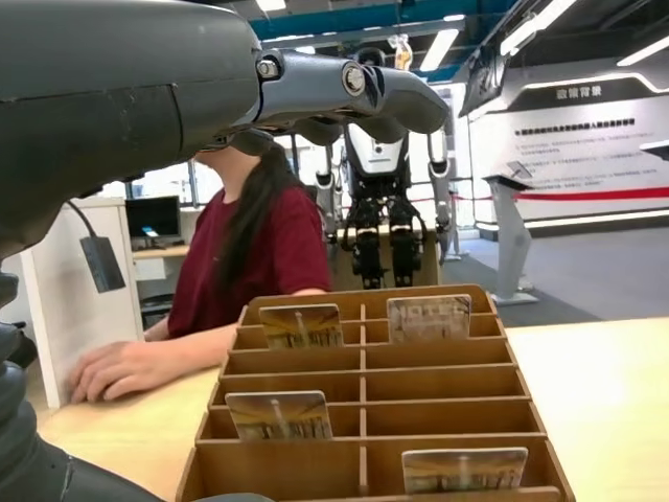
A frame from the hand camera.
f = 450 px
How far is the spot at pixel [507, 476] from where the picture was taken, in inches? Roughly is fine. 8 in
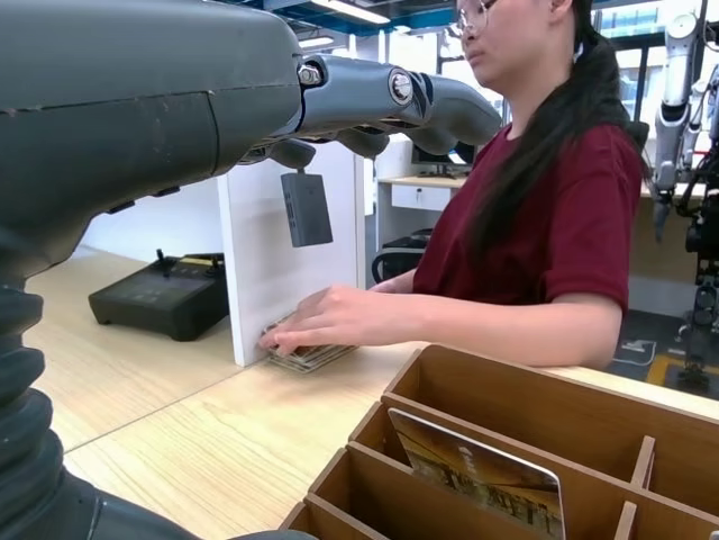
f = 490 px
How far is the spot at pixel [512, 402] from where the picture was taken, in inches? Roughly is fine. 8 in
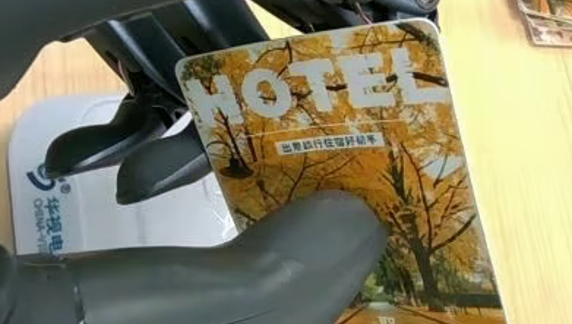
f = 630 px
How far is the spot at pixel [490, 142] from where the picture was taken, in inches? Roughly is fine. 13 in
